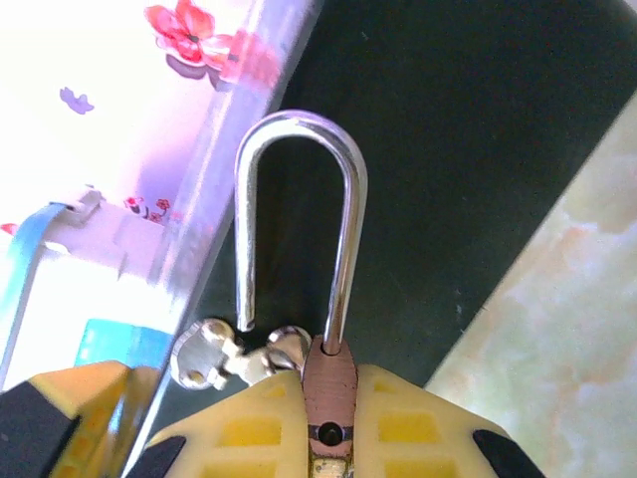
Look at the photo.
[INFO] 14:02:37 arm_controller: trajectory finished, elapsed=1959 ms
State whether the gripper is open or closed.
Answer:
Closed on an object
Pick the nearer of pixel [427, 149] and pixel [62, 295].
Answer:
Pixel [427, 149] is closer to the camera.
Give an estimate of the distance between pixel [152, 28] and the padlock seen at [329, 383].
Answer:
Roughly 49.8 cm in a straight line.
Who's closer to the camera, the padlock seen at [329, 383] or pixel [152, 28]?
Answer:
That's the padlock seen at [329, 383].
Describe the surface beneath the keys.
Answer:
The keys are on a flat, dark, nearly black surface.
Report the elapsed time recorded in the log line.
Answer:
The log line records an elapsed time of 1959 ms.
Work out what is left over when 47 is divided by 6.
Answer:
5
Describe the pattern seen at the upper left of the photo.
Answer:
There are pink-red flowers and a small purple shape on a pale background.
